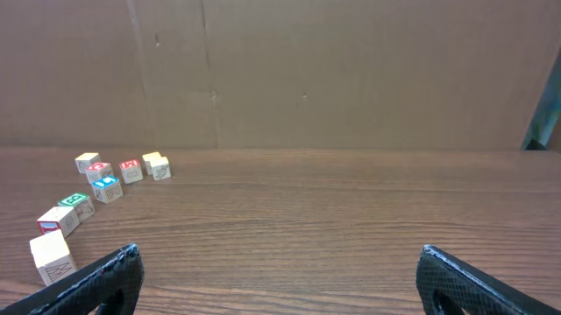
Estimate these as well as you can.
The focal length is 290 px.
Turning the photo upside down by spinning it 180 degrees, on which side would the wooden block located at (55, 265) appear, left or right? -> Right
For someone looking through this camera's viewfinder, is the wooden block located at (55, 265) on their left or right? -> Left
